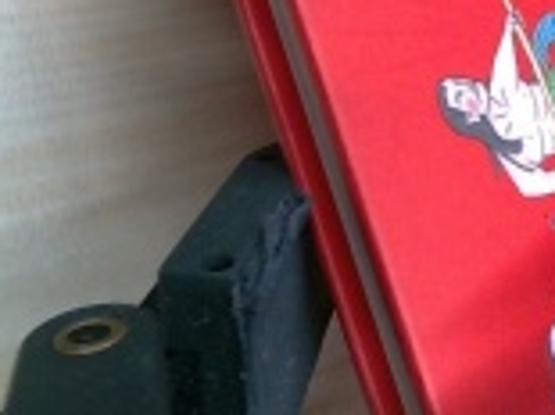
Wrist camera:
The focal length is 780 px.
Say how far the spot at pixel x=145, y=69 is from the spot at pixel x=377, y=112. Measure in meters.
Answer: Somewhere around 0.065 m.
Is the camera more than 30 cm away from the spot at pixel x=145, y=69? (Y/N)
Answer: N
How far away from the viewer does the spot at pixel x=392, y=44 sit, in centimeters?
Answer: About 8.8 cm.
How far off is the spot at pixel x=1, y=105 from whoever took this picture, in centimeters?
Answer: Maybe 13.0 cm.
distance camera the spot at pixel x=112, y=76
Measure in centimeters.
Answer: Roughly 13.8 cm.
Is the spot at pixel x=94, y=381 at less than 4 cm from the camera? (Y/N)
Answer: N
